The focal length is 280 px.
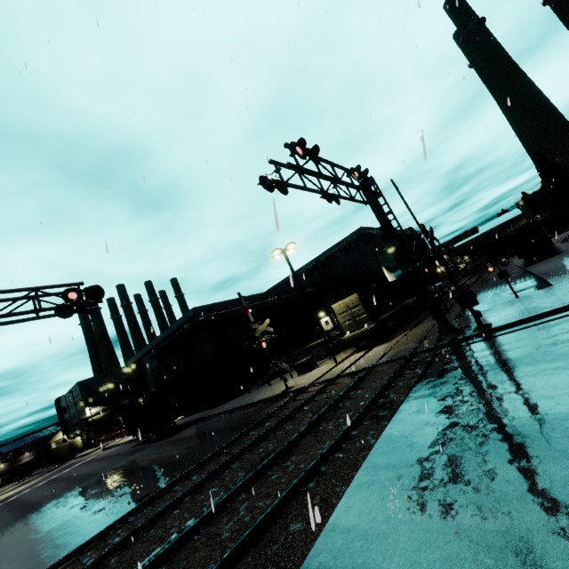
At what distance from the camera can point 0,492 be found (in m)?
62.5

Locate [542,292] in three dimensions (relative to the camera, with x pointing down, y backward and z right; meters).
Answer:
(0.40, -13.48, 12.23)

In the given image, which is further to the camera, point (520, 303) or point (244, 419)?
point (244, 419)

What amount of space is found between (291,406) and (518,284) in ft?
64.1

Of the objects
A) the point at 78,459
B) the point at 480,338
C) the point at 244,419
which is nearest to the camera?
the point at 480,338

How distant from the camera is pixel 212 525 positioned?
6.46 meters

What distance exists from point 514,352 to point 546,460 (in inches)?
218

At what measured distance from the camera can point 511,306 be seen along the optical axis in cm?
1369

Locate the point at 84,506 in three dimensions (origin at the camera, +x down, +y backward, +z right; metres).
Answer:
(11.27, -14.45, -10.18)

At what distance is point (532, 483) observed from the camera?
3.92 meters

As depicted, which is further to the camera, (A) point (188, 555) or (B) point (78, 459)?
(B) point (78, 459)

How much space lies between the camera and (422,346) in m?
13.9

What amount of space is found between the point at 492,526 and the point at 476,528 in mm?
188

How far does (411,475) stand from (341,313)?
1790 cm

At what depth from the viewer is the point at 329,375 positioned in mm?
17656

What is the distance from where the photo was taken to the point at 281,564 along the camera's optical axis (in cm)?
446

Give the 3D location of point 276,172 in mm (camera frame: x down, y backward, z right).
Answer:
(-3953, -10000, -266)

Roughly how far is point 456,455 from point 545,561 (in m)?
2.33

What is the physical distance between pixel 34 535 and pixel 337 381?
16.0 m

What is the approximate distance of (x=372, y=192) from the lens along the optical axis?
14062 mm

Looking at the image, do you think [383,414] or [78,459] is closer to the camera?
[383,414]

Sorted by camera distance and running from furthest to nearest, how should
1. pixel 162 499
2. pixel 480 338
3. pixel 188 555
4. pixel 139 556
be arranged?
pixel 480 338 → pixel 162 499 → pixel 139 556 → pixel 188 555

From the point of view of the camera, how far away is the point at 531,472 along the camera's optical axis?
162 inches
